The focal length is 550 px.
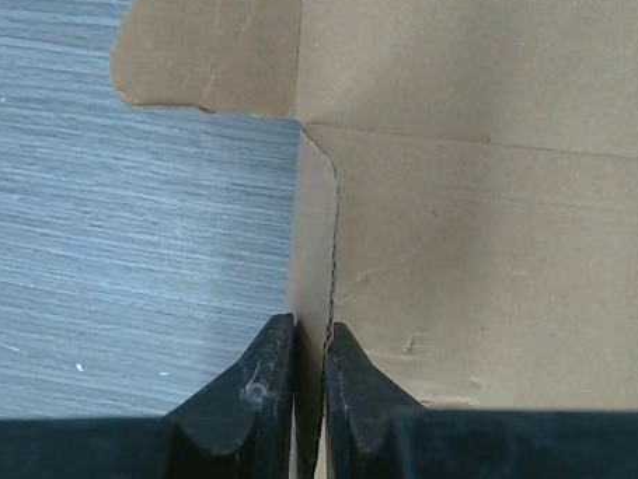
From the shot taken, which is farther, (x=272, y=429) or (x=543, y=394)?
(x=543, y=394)

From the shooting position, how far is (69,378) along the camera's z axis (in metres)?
0.224

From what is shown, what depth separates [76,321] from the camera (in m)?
0.213

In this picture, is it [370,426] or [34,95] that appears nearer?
[370,426]

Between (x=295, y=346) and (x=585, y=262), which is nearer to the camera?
(x=295, y=346)

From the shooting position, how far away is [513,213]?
0.569 feet

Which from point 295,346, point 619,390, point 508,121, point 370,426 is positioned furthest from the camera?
point 619,390

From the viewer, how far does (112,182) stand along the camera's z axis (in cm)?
19.0

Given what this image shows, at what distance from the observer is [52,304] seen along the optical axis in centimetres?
21.2

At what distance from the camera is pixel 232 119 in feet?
0.581

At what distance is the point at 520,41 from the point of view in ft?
0.516

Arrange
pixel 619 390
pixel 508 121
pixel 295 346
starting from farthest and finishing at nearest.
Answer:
pixel 619 390, pixel 508 121, pixel 295 346

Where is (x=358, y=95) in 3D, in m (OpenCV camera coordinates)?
(0.012, -0.044, 0.169)

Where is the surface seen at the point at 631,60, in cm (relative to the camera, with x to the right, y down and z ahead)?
(8.7, -5.0, 15.5)

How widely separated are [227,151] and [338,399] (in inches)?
4.39

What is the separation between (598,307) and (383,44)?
0.109 meters

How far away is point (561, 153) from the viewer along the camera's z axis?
166 millimetres

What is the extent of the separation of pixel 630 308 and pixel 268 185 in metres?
0.125

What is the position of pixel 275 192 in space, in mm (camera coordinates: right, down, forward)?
(-15, -15, 184)

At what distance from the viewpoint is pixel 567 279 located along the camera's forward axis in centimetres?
17.8

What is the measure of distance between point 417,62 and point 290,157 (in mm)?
48

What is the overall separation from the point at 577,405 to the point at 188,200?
154 mm

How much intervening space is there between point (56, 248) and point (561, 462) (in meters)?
0.204
